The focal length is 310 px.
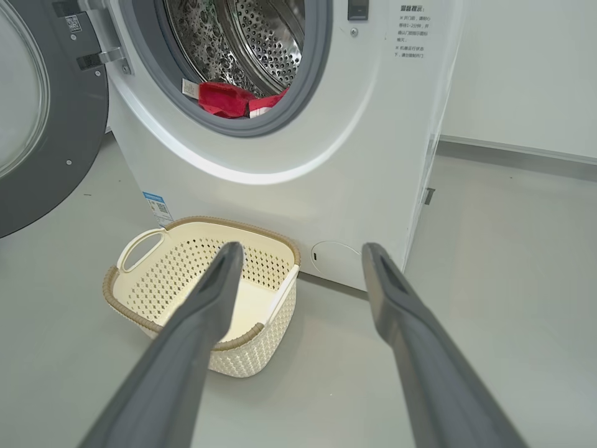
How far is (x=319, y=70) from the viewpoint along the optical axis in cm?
40.4

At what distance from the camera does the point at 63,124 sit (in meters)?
0.464

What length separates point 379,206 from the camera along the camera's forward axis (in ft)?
1.513

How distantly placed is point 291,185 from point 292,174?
0.019 meters

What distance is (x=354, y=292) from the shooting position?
61.4 cm

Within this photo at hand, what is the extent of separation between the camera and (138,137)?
0.600 metres

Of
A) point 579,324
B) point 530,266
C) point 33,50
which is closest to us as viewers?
point 33,50

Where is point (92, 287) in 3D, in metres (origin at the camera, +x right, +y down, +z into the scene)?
(-0.471, 0.145, 0.666)

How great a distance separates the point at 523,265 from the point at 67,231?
1.164 m

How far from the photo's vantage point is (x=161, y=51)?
505 mm

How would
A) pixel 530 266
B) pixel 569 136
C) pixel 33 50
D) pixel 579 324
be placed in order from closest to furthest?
pixel 33 50 < pixel 579 324 < pixel 530 266 < pixel 569 136

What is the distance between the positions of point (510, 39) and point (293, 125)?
70.4 centimetres

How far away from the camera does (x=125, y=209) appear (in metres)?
0.926

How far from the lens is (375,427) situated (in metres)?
0.411

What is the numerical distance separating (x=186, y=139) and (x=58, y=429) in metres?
0.521

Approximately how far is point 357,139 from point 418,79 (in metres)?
0.098

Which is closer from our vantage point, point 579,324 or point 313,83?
point 313,83

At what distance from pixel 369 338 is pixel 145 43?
613 millimetres

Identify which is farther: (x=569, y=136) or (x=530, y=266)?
(x=569, y=136)

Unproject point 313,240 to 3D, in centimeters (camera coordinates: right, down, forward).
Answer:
(2.6, 3.0, 55.9)

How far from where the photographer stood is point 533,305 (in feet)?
1.817

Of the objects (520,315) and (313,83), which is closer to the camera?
(313,83)

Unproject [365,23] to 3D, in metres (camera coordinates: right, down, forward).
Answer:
(0.075, -0.224, 0.356)
